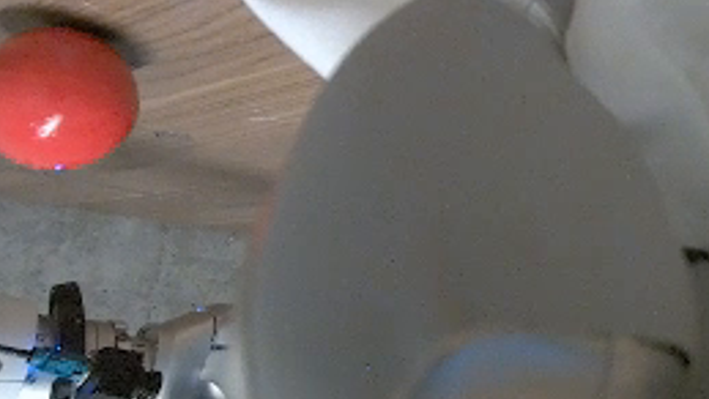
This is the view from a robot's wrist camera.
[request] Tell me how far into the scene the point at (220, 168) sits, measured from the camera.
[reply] 55 cm
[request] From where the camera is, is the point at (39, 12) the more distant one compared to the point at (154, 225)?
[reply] no
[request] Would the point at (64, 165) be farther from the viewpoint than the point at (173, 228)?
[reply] no
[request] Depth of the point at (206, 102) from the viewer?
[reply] 38 cm
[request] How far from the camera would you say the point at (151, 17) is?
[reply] 27 cm
